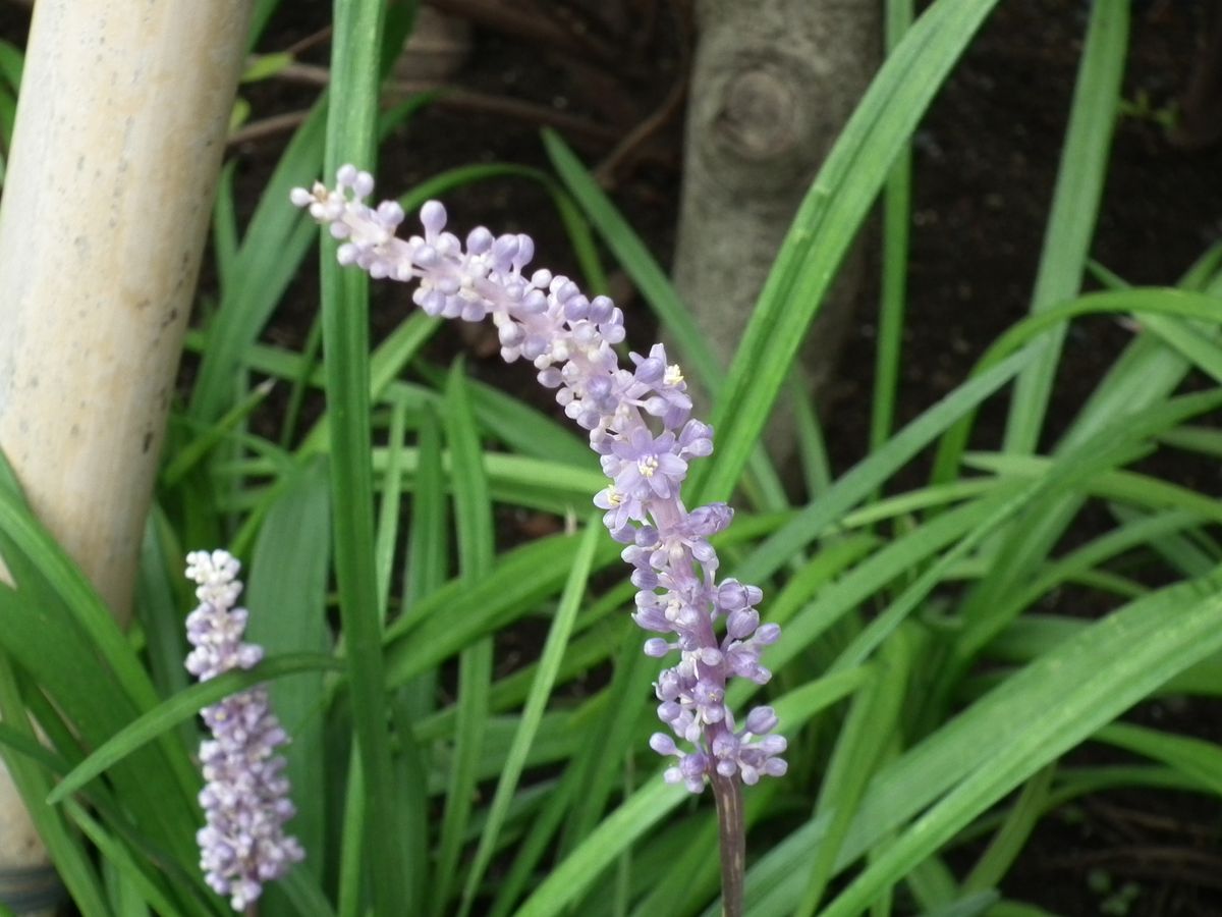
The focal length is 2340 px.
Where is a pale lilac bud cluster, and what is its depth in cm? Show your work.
Location: (624, 450)
Edges: (350, 166), (781, 772)
Span in the image = sqrt((781 - 350)**2 + (772 - 166)**2) = 744 px
True span ~ 12.3 cm
Depth = focal length * true span / span in the image = 2340 * 12.3 / 744 = 38.7 cm
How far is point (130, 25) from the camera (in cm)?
49.9
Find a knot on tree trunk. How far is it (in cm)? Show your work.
Location: (762, 122)
Edges: (740, 190), (782, 54)
Span in the image = sqrt((782 - 740)**2 + (190 - 54)**2) = 142 px
True span ~ 4.3 cm
Depth = focal length * true span / span in the image = 2340 * 4.3 / 142 = 70.9 cm
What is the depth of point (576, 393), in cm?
38.3
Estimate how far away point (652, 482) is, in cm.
38.5
